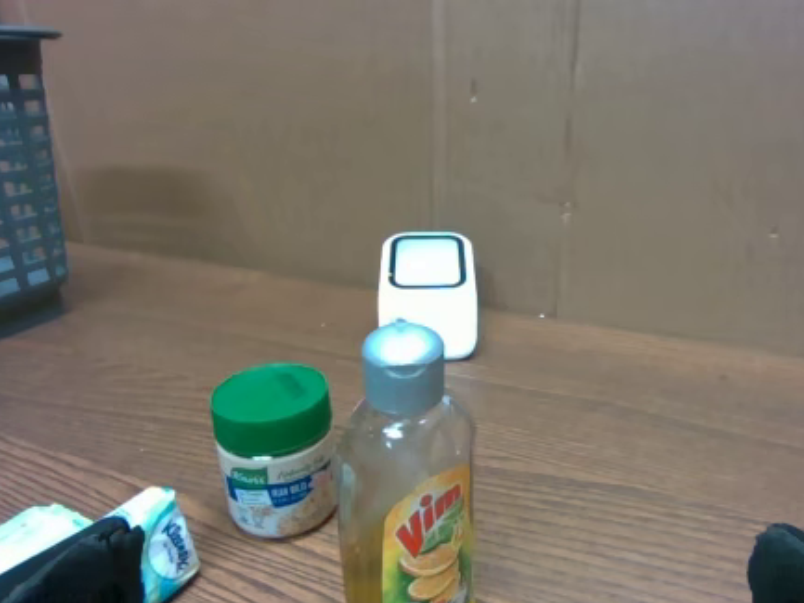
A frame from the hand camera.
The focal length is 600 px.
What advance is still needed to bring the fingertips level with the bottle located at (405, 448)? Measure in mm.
117 mm
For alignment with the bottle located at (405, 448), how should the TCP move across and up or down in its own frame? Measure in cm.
2.3 cm left, 6.4 cm down
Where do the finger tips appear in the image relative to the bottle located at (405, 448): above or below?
below
